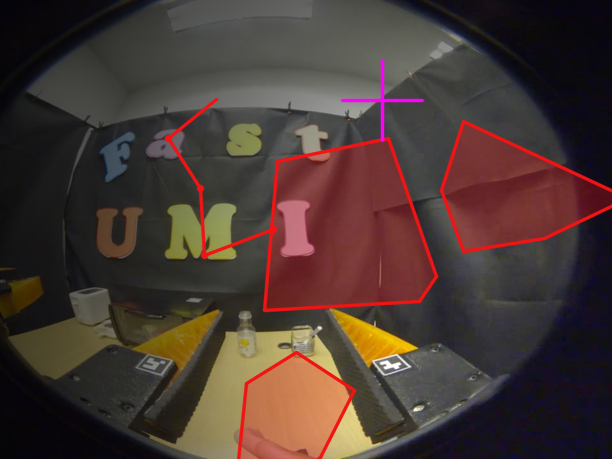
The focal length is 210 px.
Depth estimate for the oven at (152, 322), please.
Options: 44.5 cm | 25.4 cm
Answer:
44.5 cm
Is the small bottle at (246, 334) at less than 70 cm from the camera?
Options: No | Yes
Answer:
Yes
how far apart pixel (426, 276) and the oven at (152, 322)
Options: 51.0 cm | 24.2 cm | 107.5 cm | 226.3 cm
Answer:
107.5 cm
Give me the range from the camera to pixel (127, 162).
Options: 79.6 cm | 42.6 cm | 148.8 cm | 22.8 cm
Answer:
79.6 cm
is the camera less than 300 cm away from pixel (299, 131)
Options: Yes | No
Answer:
Yes
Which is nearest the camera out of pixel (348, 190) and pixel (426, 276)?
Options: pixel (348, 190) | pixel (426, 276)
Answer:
pixel (426, 276)
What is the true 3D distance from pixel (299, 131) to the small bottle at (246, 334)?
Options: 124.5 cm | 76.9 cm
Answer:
124.5 cm
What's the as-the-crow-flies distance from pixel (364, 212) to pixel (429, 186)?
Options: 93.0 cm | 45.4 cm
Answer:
45.4 cm
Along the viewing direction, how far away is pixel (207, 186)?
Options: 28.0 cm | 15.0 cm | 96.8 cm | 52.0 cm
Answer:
96.8 cm
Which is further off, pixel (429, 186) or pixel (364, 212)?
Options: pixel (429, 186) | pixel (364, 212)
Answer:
pixel (364, 212)
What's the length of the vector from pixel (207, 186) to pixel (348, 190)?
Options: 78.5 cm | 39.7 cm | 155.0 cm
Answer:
78.5 cm
